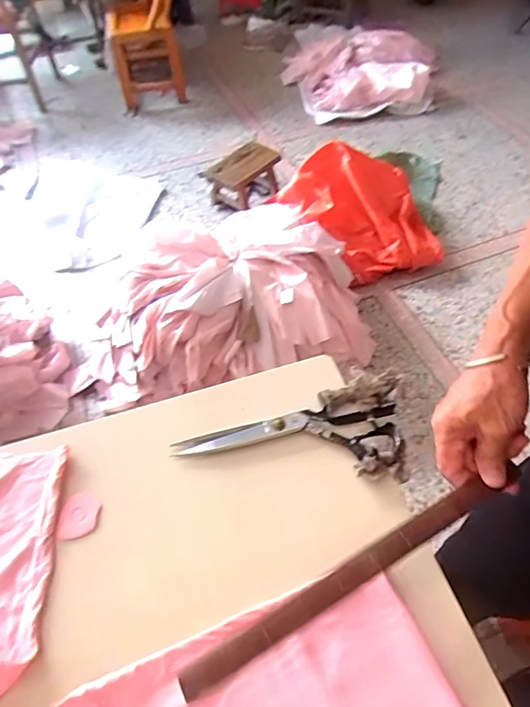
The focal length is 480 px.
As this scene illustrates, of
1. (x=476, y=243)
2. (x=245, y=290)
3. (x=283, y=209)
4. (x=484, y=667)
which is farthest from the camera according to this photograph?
(x=476, y=243)

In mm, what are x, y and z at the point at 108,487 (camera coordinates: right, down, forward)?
(-153, 131, 470)

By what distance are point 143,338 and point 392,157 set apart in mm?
1232

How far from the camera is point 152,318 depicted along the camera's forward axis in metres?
1.115

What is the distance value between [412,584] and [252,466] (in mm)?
180

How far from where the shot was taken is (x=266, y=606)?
0.395 m

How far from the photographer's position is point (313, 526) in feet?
1.518

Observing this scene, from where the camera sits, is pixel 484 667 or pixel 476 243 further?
pixel 476 243

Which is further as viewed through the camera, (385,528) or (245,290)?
(245,290)

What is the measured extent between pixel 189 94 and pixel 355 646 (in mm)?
2464

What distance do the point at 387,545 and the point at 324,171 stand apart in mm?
1361

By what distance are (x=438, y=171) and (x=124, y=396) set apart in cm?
143.5

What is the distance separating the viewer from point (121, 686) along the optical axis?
1.192ft

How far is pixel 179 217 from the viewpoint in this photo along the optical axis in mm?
1729

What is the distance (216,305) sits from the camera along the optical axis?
3.658 feet

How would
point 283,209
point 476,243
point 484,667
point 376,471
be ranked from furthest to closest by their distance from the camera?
point 476,243 → point 283,209 → point 376,471 → point 484,667

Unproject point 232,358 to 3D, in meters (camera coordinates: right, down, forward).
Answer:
(-0.077, 0.013, 1.146)

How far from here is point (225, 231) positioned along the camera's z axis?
3.937ft

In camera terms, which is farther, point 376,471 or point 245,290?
point 245,290

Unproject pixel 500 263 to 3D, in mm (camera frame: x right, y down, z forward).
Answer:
(749, -287, 1529)

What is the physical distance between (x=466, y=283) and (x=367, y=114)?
974 mm

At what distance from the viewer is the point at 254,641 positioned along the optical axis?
34.2 cm

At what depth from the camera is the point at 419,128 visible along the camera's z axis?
2.001 metres
